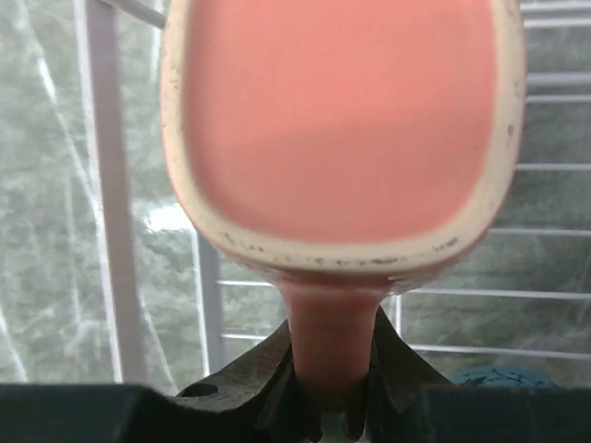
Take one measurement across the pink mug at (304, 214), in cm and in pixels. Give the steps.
True span ≈ 5.2 cm
Edge pixels: (187, 214), (495, 214)
Span in pixels = 495 - 187 = 308 px
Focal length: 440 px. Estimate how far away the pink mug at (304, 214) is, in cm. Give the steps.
Distance from the camera = focal length · true span / span in pixels = 440 · 5.2 / 308 = 7.4 cm
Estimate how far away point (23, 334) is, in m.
0.289
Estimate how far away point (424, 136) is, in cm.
7.3
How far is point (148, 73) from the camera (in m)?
0.240
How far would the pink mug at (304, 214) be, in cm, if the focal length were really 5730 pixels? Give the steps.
Distance from the camera = focal length · true span / span in pixels = 5730 · 5.2 / 308 = 96.7 cm
